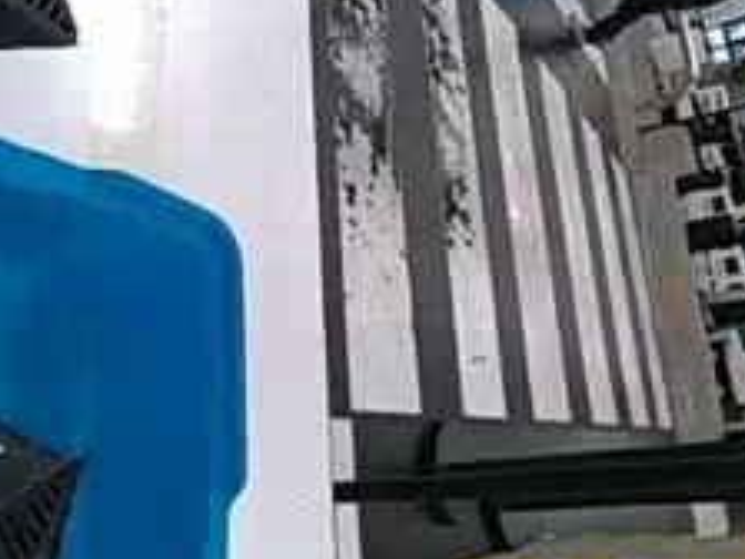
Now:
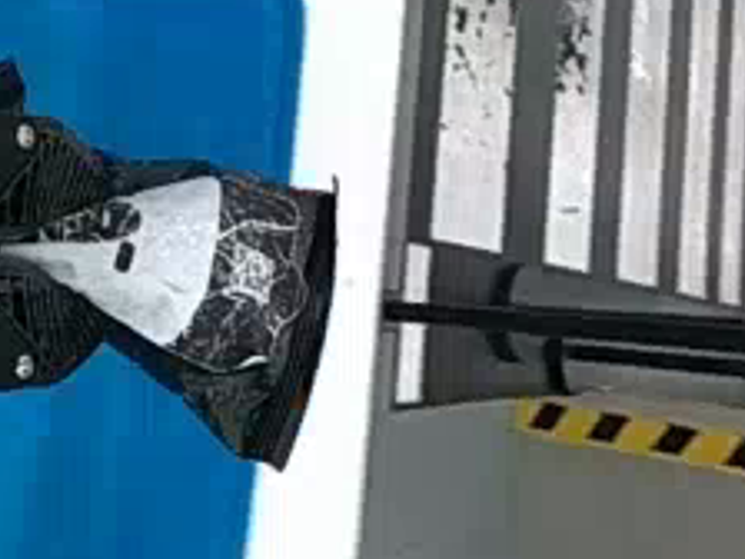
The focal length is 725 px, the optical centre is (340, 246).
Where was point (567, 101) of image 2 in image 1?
[458, 255]
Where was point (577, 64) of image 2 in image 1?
[461, 220]
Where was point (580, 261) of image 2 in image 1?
[497, 407]
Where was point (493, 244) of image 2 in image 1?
[413, 406]
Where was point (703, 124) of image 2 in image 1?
[582, 259]
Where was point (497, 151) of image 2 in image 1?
[402, 312]
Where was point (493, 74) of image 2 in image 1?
[387, 239]
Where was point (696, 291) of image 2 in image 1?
[608, 418]
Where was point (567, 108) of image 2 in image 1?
[459, 261]
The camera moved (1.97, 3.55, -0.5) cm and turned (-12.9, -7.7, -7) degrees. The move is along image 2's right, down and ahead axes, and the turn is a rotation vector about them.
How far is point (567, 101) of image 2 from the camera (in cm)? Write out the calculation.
In image 1: (458, 255)
Lens distortion: small
Without the rotation = (458, 255) rotated by (12.9, 7.7, 7) degrees = (573, 109)
Disparity in y = 109 − 101 = 8 px, too small to triangulate
Depth by eye ≈ 263.2 cm
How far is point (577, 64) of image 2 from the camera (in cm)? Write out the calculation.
In image 1: (461, 220)
Lens distortion: small
Without the rotation = (461, 220) rotated by (12.9, 7.7, 7) degrees = (583, 71)
Disparity in y = 71 − 64 = 7 px, too small to triangulate
Depth by eye ≈ 269.4 cm
